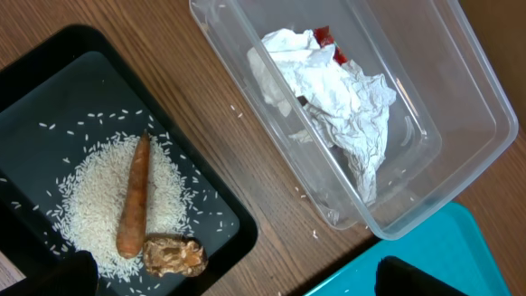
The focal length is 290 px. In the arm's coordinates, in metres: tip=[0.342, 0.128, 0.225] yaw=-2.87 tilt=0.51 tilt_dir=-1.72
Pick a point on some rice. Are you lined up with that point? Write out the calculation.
Rice: at (93, 188)
Going straight down, the gripper lands at: (189, 197)
Offset right in the picture ≈ -0.097 m
Offset up in the picture ≈ 0.009 m
Picture right, in the arm's axes = (cos(yaw), sin(yaw)) = (cos(-2.87), sin(-2.87)) = (-0.963, -0.268)
Picture up, in the arm's axes = (-sin(yaw), cos(yaw)) = (0.268, -0.963)
Move = offset right * picture right + offset up * picture up = -0.097 * (-0.963, -0.268) + 0.009 * (0.268, -0.963) = (0.096, 0.017) m
Goal = tip + move = (0.342, 0.128) + (0.096, 0.017) = (0.438, 0.145) m
Distance to move = sqrt(0.096^2 + 0.017^2) = 0.097 m
Lined up (within 0.02 m)? 0.097 >= 0.02, so no
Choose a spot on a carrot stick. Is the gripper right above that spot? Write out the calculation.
Carrot stick: at (131, 234)
Going straight down, the gripper lands at: (189, 197)
Offset right in the picture ≈ -0.056 m
Offset up in the picture ≈ -0.032 m
Picture right, in the arm's axes = (cos(yaw), sin(yaw)) = (cos(-2.87), sin(-2.87)) = (-0.963, -0.268)
Picture up, in the arm's axes = (-sin(yaw), cos(yaw)) = (0.268, -0.963)
Move = offset right * picture right + offset up * picture up = -0.056 * (-0.963, -0.268) + (-0.032) * (0.268, -0.963) = (0.045, 0.046) m
Goal = tip + move = (0.342, 0.128) + (0.045, 0.046) = (0.387, 0.174) m
Distance to move = sqrt(0.045^2 + 0.046^2) = 0.064 m
Lined up (within 0.02 m)? 0.064 >= 0.02, so no
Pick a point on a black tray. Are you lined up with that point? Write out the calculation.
Black tray: at (70, 81)
Going straight down, the gripper lands at: (189, 197)
Offset right in the picture ≈ -0.120 m
Offset up in the picture ≈ 0.118 m
Picture right, in the arm's axes = (cos(yaw), sin(yaw)) = (cos(-2.87), sin(-2.87)) = (-0.963, -0.268)
Picture up, in the arm's axes = (-sin(yaw), cos(yaw)) = (0.268, -0.963)
Move = offset right * picture right + offset up * picture up = -0.120 * (-0.963, -0.268) + 0.118 * (0.268, -0.963) = (0.147, -0.081) m
Goal = tip + move = (0.342, 0.128) + (0.147, -0.081) = (0.489, 0.047) m
Distance to move = sqrt(0.147^2 + (-0.081)^2) = 0.168 m
Lined up (within 0.02 m)? 0.168 >= 0.02, so no
